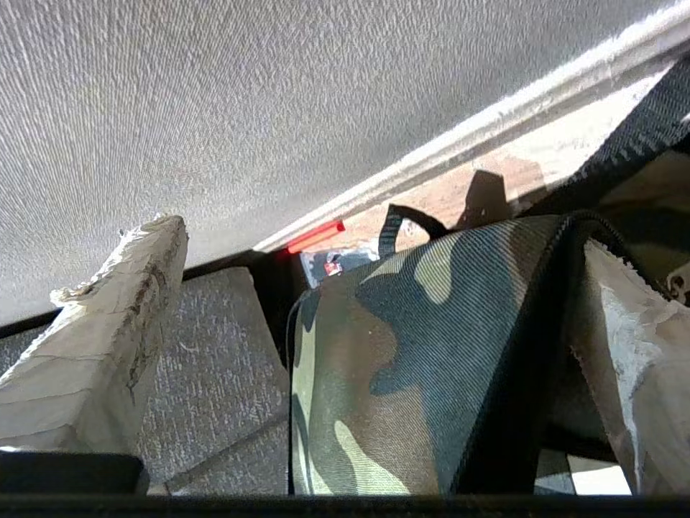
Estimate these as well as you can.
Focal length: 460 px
Operator: How far is the spot at (515, 173) from where the picture was taken, in m? Digits only.
Robot: 0.394
Operator: Which is the more faraway one, the spot at (603, 138) or the spot at (228, 462)?
Robot: spot at (228, 462)
Operator: Depth reading at the spot at (208, 329), in m? Digits only.
Robot: 0.664
Operator: Distance of the spot at (210, 475) relative to the spot at (535, 141), in m? Digits only.
Robot: 0.603
Operator: Camera-to-spot at (1, 326) range, in m? Digits only.
Robot: 0.526
